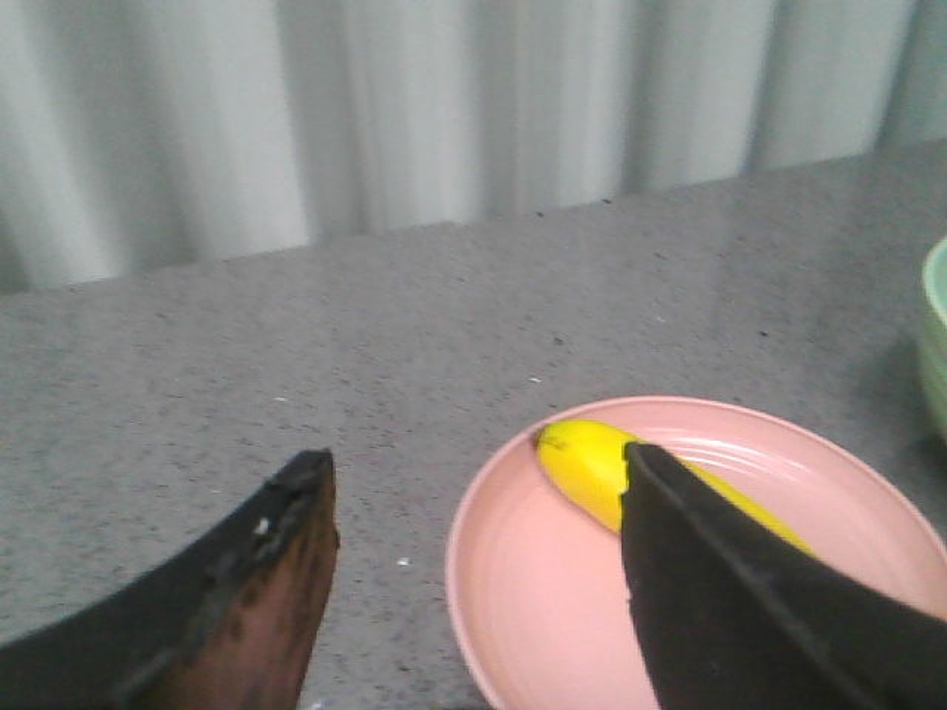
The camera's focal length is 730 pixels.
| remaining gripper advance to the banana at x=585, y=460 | 7.5 inches. |
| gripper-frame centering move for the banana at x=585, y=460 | Right 2.1 inches, down 4.0 inches. |
